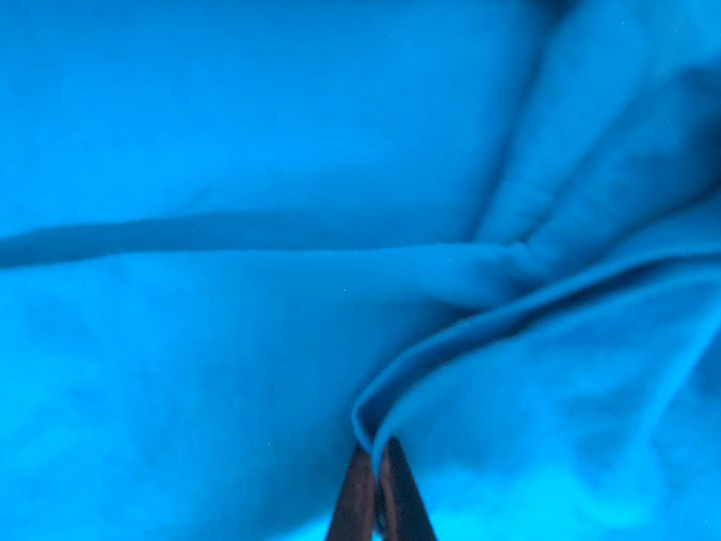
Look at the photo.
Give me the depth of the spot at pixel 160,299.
8.1 cm
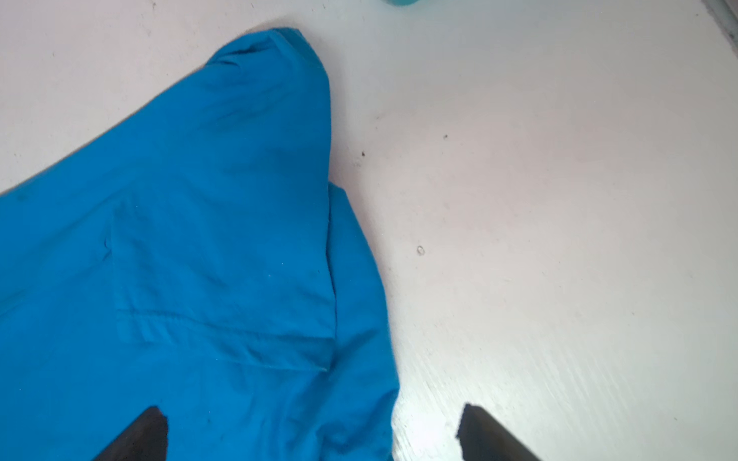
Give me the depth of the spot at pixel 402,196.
23.4 cm
